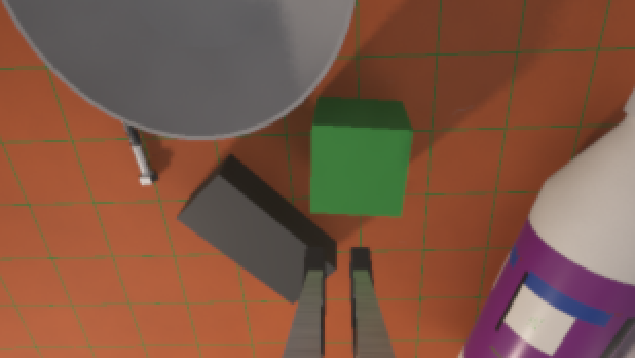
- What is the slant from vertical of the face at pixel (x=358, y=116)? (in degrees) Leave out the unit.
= 0
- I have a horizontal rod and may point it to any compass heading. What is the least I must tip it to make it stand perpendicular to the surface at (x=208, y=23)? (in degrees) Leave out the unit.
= 90
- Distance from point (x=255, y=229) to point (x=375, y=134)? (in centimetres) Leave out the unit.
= 7.0
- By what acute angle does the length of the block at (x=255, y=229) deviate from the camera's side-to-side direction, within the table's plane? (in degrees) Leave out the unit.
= 44
